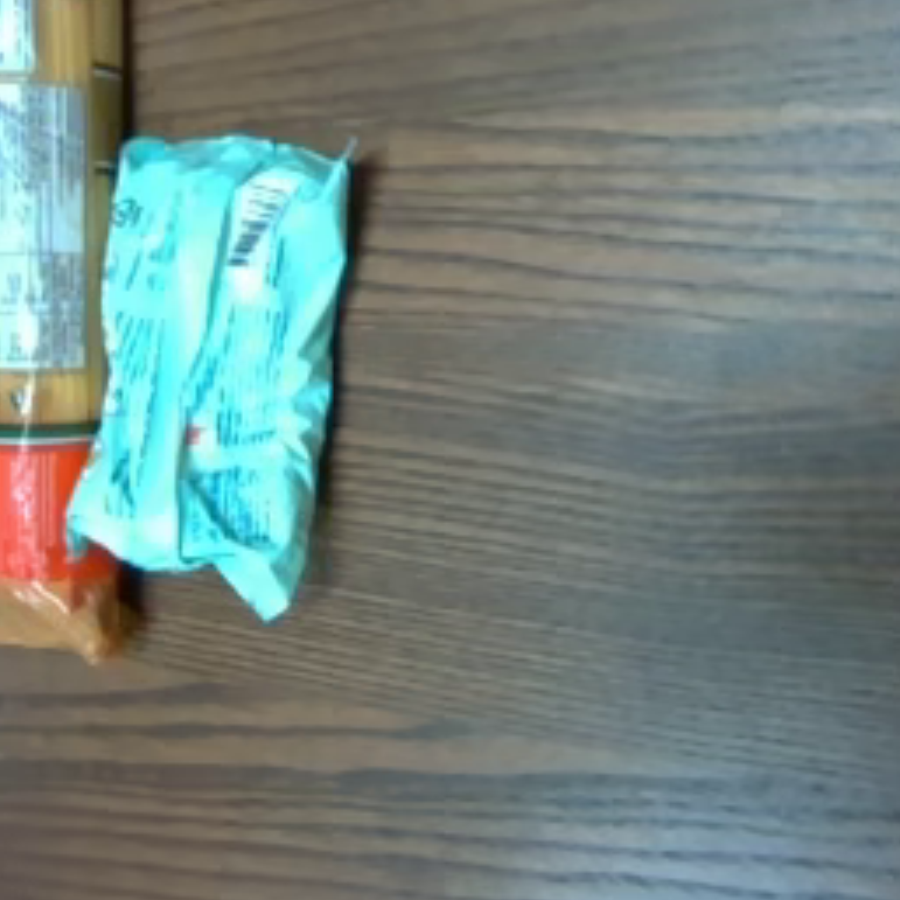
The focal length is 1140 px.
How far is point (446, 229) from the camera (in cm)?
30.7
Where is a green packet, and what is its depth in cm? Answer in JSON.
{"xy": [222, 264], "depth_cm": 30.5}
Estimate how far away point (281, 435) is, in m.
0.305
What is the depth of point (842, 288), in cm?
26.8
